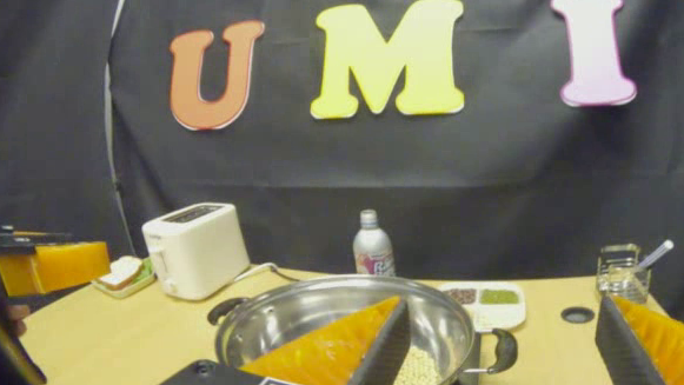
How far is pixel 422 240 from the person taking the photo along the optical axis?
2.756 feet

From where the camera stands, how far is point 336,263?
3.059 feet

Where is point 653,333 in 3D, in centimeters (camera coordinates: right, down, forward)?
(9.6, 5.9, 8.7)

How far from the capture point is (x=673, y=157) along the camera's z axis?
565 mm

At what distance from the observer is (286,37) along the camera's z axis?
0.859m

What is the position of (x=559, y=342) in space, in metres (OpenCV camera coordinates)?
(0.276, 0.249, 0.427)

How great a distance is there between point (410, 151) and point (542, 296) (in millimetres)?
442

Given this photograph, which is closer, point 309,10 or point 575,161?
point 575,161

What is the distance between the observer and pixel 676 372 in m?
0.065

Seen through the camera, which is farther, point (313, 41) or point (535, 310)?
point (313, 41)

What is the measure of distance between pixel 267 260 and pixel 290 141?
33.7cm

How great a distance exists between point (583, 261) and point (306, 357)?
0.796 m

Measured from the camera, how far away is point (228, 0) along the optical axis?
894 mm

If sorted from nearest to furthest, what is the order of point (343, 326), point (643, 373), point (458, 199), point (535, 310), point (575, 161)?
point (643, 373) < point (343, 326) < point (535, 310) < point (575, 161) < point (458, 199)

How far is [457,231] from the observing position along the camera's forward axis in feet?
2.636

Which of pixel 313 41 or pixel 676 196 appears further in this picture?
pixel 313 41

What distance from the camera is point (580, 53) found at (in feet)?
2.028

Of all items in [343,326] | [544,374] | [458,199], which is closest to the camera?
[343,326]

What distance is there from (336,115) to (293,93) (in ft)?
0.403

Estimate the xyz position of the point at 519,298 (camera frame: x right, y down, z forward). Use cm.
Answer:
(28.0, 20.9, 56.0)

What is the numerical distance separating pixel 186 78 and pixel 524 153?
89.7 cm

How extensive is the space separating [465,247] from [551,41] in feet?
1.812

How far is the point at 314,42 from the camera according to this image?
2.763ft
